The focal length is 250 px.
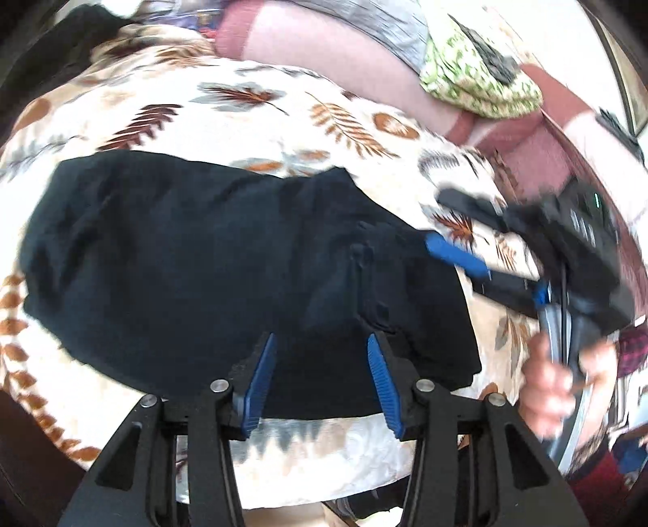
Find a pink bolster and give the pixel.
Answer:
[324,53]

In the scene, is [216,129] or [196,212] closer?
[196,212]

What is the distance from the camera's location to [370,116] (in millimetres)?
418

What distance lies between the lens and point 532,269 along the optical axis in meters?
0.451

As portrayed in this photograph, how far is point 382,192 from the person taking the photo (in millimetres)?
303

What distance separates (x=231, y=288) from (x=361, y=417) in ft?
0.432

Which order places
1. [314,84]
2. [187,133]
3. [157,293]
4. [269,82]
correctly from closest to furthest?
[157,293]
[187,133]
[269,82]
[314,84]

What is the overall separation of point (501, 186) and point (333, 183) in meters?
0.688

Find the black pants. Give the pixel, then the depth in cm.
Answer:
(227, 260), 16.6 cm

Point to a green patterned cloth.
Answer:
(478, 81)

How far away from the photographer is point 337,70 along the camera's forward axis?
0.455 m

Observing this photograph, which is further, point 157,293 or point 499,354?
point 499,354

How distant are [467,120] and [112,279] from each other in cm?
88.7

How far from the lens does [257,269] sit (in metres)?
0.173

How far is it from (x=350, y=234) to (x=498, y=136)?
2.592 feet

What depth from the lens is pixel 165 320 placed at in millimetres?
126

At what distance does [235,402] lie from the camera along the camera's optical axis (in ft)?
0.223

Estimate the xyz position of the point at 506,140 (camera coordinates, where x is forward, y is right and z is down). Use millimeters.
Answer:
(595, 638, -455)

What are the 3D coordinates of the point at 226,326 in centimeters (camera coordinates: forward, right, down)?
(14.4, -6.0, 3.4)

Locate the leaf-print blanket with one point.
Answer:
(251, 110)

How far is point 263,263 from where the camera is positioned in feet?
0.583
